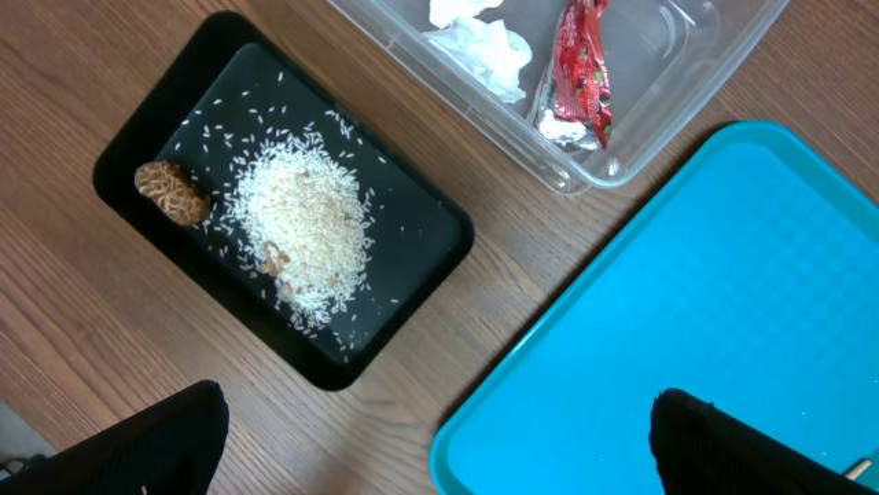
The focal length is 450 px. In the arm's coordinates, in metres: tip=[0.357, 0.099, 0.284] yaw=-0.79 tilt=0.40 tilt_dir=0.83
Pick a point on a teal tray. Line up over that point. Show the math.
Teal tray: pixel (718, 308)
Where the gripper would land: (448, 268)
Gap right in the picture ≈ 0.230 m
Gap up in the picture ≈ -0.032 m
Picture right, in the arm's axes = (cos(yaw), sin(yaw)) = (cos(-0.79), sin(-0.79)) = (0.704, -0.710)
Picture up, in the arm's axes = (-sin(yaw), cos(yaw)) = (0.710, 0.704)
Move = gap right × picture right + gap up × picture up = 0.230 × (0.704, -0.710) + (-0.032) × (0.710, 0.704) = (0.139, -0.186) m
Goal = tip + move = (0.357, 0.099) + (0.139, -0.186) = (0.496, -0.087) m
Length of the move = √(0.139² + (-0.186)²) = 0.232 m
Lined up before moving (within 0.02 m)? 0.232 ≥ 0.02, so no
